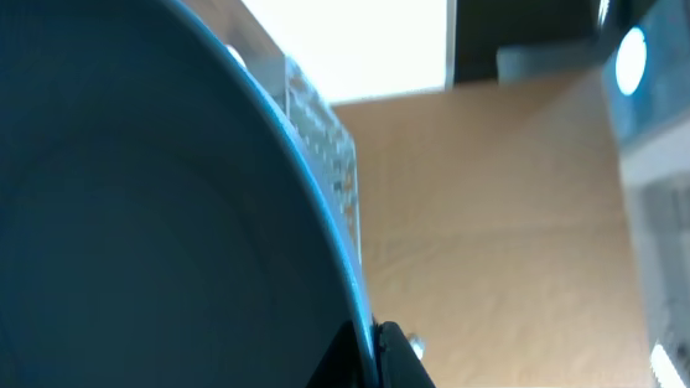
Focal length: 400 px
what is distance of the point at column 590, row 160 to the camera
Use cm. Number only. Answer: 105.5
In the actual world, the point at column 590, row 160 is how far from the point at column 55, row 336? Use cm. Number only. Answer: 119.8
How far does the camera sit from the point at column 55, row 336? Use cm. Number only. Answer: 14.5
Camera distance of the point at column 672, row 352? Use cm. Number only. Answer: 265.7
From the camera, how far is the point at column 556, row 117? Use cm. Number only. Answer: 109.4
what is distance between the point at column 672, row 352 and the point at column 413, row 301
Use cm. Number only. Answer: 274.4
